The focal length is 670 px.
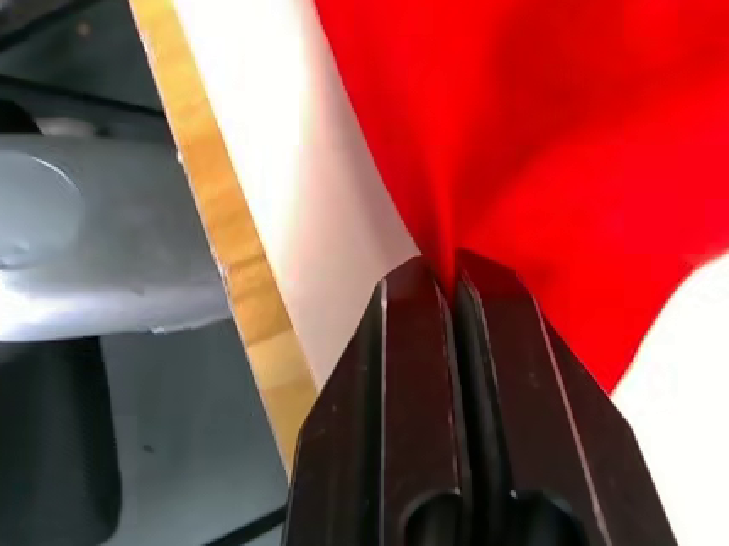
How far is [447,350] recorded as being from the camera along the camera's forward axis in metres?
0.07

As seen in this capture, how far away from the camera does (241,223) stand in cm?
12.0

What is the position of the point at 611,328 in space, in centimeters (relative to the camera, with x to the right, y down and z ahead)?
(4.0, 0.9, 10.6)

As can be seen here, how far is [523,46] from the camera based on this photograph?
0.12 metres

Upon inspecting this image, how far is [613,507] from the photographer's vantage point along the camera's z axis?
0.06 metres

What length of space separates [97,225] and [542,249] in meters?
0.25

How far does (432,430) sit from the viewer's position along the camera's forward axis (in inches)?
2.45

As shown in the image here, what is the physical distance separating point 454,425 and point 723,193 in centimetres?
7.2

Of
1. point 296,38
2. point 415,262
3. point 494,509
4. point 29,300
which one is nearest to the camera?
point 494,509

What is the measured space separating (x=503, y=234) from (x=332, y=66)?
48 mm

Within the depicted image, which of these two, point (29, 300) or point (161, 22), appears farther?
point (29, 300)

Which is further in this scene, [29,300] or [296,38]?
[29,300]

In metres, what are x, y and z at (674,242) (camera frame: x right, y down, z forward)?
(0.051, -0.005, 0.105)

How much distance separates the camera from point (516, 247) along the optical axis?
103mm

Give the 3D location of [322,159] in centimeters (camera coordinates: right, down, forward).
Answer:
(-0.7, -2.0, 11.9)

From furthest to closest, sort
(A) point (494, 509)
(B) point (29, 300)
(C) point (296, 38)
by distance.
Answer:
(B) point (29, 300) → (C) point (296, 38) → (A) point (494, 509)

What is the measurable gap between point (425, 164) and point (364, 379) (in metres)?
0.05

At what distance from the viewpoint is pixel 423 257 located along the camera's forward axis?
0.10m

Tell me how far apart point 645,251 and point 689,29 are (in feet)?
0.14

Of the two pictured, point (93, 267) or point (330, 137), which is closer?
point (330, 137)

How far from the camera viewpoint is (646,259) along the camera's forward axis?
0.344 ft

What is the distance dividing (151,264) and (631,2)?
0.862ft

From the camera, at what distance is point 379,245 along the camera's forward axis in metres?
0.12
